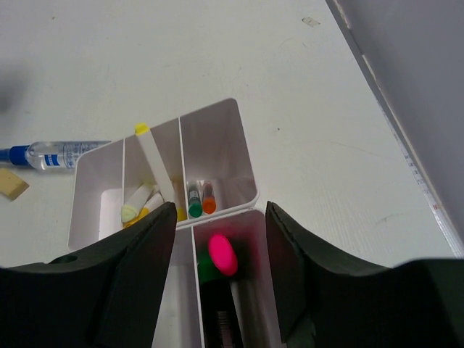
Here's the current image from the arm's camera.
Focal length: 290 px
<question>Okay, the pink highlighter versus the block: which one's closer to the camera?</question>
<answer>The pink highlighter.</answer>
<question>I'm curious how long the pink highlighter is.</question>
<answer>About 3 cm.</answer>
